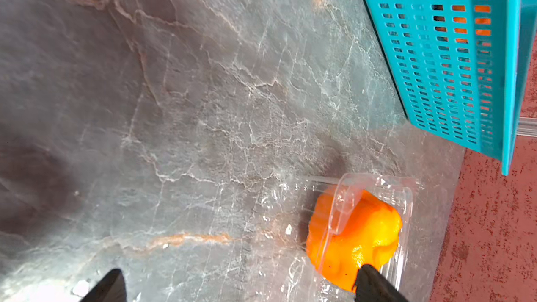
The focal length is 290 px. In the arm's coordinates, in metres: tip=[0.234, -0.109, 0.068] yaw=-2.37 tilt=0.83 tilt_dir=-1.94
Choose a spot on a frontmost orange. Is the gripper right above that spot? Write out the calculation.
Frontmost orange: pixel (367, 242)
Where the gripper would land: (155, 217)
Error right in the image ~ 0.144 m
Error up in the image ~ -0.053 m
Image right, in the arm's axes = (cos(yaw), sin(yaw)) = (cos(-2.37), sin(-2.37)) = (-0.717, -0.697)
Image up, in the arm's axes = (-sin(yaw), cos(yaw)) = (0.697, -0.717)
Move = error right * image right + error up * image up = 0.144 * (-0.717, -0.697) + (-0.053) * (0.697, -0.717) = (-0.140, -0.062) m
New position = tip + move = (0.234, -0.109) + (-0.140, -0.062) = (0.094, -0.171) m
Distance to move = sqrt((-0.140)**2 + (-0.062)**2) = 0.153 m
Lined up (within 0.02 m)? 0.153 >= 0.02, so no
